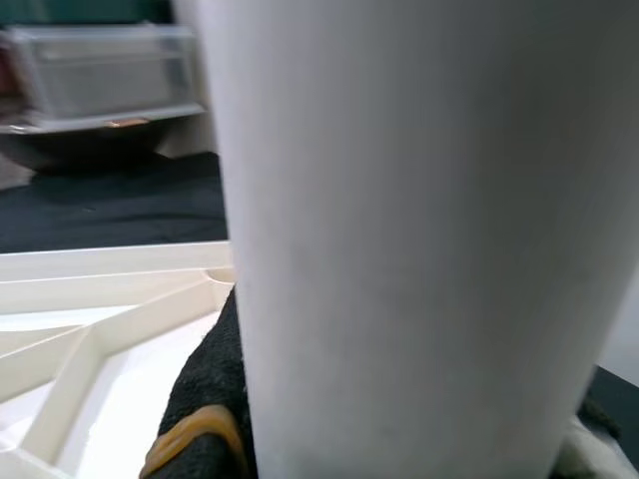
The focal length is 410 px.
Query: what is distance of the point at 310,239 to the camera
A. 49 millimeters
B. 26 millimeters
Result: A.
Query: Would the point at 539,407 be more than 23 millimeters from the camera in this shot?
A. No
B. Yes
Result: B.
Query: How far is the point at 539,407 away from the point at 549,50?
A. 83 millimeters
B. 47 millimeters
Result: B.
